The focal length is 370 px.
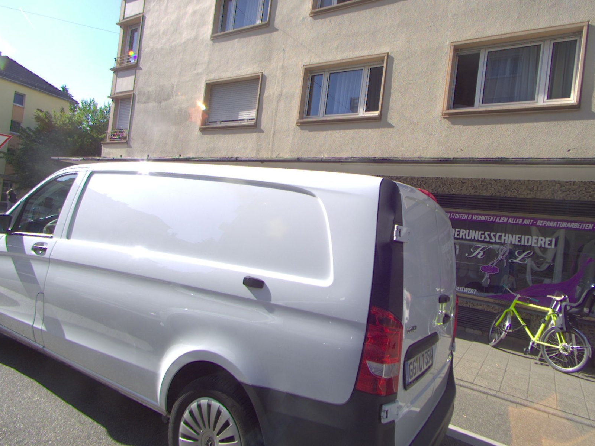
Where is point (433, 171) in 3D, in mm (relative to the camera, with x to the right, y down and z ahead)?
(2669, -964, 7049)

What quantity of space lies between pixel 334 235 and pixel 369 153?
22.9 ft

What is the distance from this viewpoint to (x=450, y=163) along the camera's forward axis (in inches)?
241

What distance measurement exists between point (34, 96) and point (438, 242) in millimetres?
48927

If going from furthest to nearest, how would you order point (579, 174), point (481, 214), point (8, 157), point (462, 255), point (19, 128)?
point (19, 128), point (8, 157), point (481, 214), point (579, 174), point (462, 255)

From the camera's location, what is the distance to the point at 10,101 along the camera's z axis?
126 ft

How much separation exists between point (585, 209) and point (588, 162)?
1.24 meters

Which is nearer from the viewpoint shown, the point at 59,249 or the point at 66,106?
the point at 59,249

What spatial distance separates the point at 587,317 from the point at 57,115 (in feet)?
134

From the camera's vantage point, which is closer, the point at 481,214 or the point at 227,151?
the point at 481,214

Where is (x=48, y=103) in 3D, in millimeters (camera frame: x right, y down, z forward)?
(-26363, -12221, 41133)

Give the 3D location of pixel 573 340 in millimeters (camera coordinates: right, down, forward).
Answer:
(4164, 1698, 5238)

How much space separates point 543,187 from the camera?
20.8 feet

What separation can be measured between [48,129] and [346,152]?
120ft

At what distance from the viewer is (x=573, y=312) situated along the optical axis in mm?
5012

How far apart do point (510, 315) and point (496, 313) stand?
51 cm

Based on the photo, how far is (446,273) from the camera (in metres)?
2.12

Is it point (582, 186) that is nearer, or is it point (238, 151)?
point (582, 186)

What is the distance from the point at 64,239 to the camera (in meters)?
3.03

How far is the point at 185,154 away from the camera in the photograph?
1194 cm

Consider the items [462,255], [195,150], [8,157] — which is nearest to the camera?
[462,255]

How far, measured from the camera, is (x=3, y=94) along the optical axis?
125 feet

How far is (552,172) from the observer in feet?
19.2
